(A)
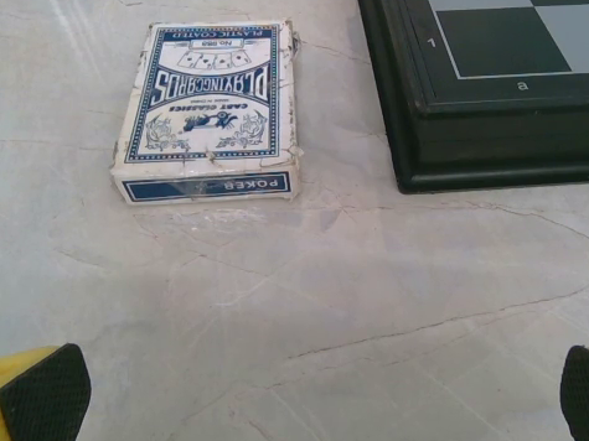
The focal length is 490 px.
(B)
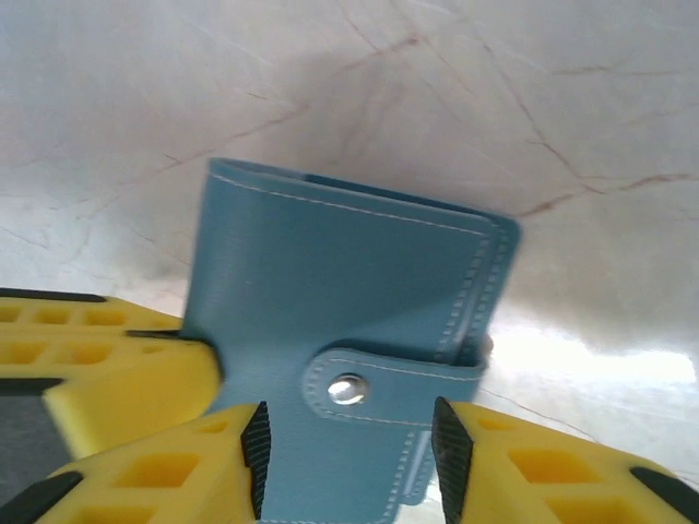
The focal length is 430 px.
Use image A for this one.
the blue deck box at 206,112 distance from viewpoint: 19.0 centimetres
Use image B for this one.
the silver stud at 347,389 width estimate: 1.0 centimetres
